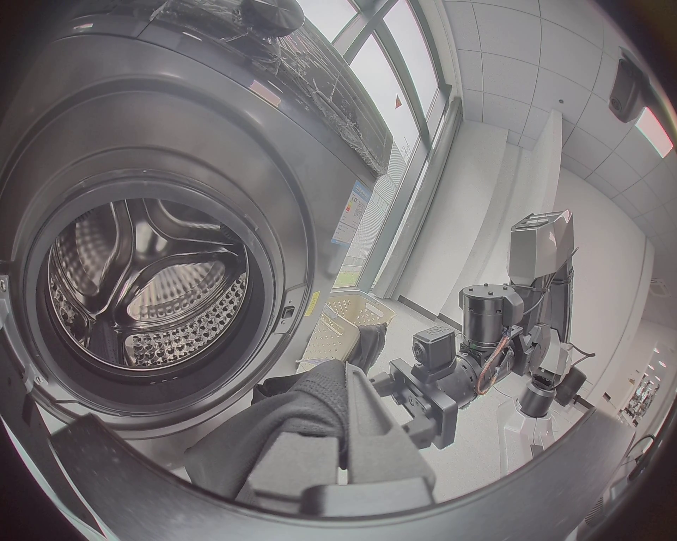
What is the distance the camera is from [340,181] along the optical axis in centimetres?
24.7

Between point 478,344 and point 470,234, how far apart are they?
2.256 metres

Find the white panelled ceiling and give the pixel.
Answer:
(563, 69)

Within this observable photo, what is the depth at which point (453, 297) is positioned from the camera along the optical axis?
2.122 m

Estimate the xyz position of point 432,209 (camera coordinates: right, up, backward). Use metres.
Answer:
(1.134, 0.740, -2.001)

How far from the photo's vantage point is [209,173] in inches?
5.08

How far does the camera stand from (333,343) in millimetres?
650

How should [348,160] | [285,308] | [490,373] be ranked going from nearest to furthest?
[490,373]
[348,160]
[285,308]

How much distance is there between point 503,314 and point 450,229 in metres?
2.208

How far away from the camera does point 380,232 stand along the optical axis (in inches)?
73.53

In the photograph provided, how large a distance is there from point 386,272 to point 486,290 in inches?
76.44

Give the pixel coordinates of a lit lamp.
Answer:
(651,131)

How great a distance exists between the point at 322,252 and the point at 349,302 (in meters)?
0.701

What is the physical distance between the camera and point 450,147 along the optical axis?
182.0 cm

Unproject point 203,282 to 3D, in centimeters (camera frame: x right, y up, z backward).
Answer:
(-38.1, -3.5, -44.6)

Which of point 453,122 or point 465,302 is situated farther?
point 453,122

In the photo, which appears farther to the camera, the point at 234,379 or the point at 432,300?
the point at 432,300

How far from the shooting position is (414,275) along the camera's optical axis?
2.178 m

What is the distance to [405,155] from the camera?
161.1 cm
